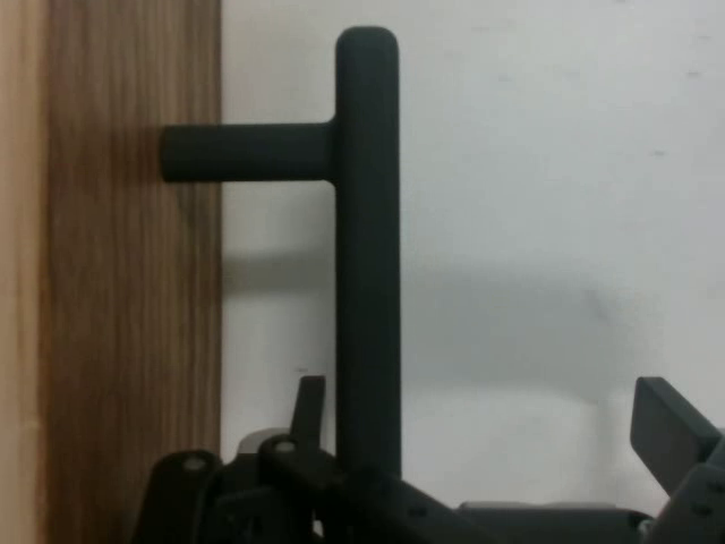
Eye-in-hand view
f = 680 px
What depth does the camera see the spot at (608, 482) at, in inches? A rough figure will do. That's 9 inches.
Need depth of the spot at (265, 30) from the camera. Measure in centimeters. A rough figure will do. 24 centimeters, roughly.
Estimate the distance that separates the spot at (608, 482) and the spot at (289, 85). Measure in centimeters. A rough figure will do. Roughly 17 centimeters in a straight line.
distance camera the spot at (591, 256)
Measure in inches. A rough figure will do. 9 inches or so.
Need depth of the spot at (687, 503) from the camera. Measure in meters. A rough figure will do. About 0.11 meters.
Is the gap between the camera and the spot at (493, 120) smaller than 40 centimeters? Yes.
